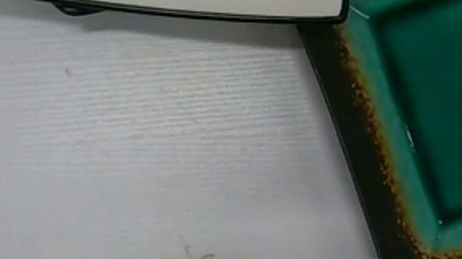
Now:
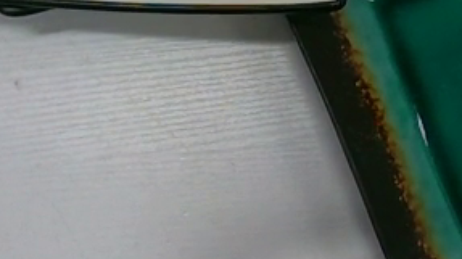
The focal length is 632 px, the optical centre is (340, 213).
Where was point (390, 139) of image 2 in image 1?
[378, 133]
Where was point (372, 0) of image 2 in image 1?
[368, 17]
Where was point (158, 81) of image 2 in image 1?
[186, 75]
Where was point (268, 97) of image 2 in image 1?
[277, 93]
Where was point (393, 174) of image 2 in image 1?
[379, 162]
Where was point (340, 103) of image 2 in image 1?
[338, 101]
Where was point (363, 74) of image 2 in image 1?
[357, 78]
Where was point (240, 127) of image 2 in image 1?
[253, 118]
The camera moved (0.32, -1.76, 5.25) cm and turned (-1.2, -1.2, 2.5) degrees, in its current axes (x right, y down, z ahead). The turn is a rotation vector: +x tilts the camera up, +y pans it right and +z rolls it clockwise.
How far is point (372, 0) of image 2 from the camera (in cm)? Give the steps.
In image 1: (368, 17)
Lens distortion: small
Corrected for the turn = (368, 17) rotated by (1.2, 1.2, -2.5) degrees = (373, 1)
Parallax in x = 373 - 372 = 1 px, too small to triangulate
Estimated depth: about 27.0 cm
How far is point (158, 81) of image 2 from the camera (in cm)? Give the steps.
In image 1: (186, 75)
Lens distortion: small
Corrected for the turn = (186, 75) rotated by (1.2, 1.2, -2.5) degrees = (193, 68)
Parallax in x = 193 - 158 = 35 px
Pixels from centre = 193 - 340 = -147 px
Depth = (focal length * move right - pixels from centre * move ahead) / parallax = (632 * 0.32 - (-147) * 5.25) / 35 = (202.24 - (-771.75)) / 35 = 973.99 / 35 = 27.8 cm
